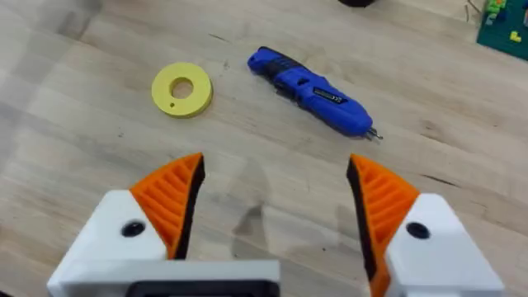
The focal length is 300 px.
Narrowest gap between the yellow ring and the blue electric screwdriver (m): 0.06
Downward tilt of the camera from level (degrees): 74
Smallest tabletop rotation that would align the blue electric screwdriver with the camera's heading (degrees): 49
